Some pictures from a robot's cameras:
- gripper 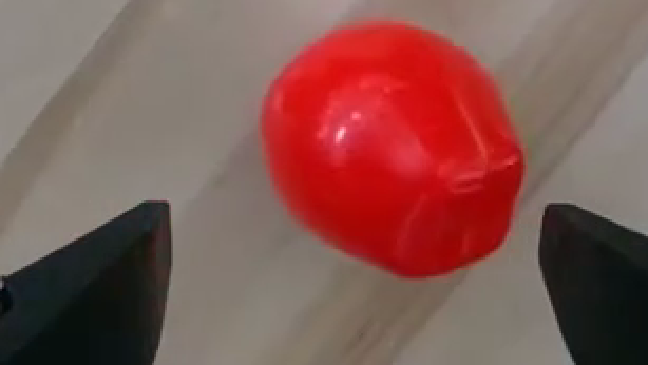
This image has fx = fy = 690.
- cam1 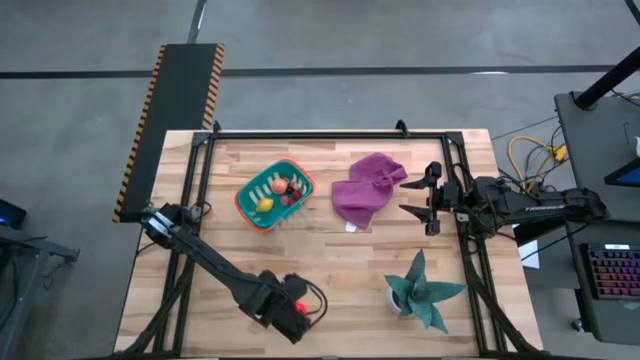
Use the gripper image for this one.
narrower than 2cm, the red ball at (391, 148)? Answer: No.
